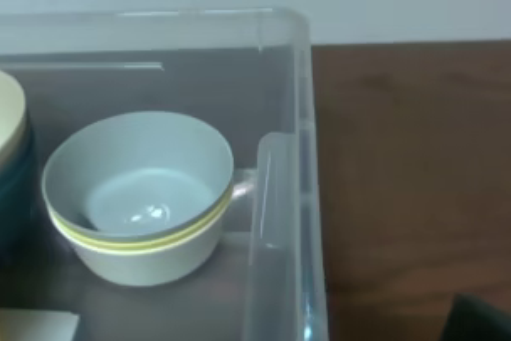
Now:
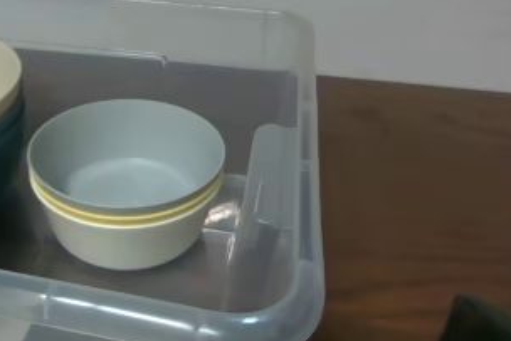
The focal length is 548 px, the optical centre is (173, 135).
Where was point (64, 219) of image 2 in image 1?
[87, 249]
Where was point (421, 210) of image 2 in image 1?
[438, 183]
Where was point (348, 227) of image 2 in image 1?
[366, 210]
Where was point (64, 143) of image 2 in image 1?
[78, 165]
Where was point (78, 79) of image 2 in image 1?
[83, 96]
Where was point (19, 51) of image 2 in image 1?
[21, 77]
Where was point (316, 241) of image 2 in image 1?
[319, 287]
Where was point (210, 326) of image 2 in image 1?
out of view
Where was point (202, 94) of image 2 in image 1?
[206, 97]
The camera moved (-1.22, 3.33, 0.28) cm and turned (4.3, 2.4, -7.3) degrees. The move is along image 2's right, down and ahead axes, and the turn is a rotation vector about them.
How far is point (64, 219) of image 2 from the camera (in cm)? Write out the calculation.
Same point in image 1: (87, 249)
Lens distortion: small
Corrected for the turn = (87, 249) rotated by (-4.3, -2.4, 7.3) degrees = (45, 280)
Disparity in y = 280 - 219 = 61 px
Pixels from centre = 280 - 135 = 145 px
Depth = (focal length * move down - pixels from centre * move ahead) / disparity = (548 * 3.33 - 145 * 0.28) / 61 = (1824.84 - 40.6) / 61 = 1784.24 / 61 = 29.2 cm
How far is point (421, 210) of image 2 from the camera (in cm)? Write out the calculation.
Same point in image 1: (438, 183)
Lens distortion: small
Corrected for the turn = (438, 183) rotated by (-4.3, -2.4, 7.3) degrees = (402, 255)
Disparity in y = 255 - 210 = 45 px
Pixels from centre = 255 - 135 = 120 px
Depth = (focal length * move down - pixels from centre * move ahead) / disparity = (548 * 3.33 - 120 * 0.28) / 45 = (1824.84 - 33.6) / 45 = 1791.24 / 45 = 39.8 cm
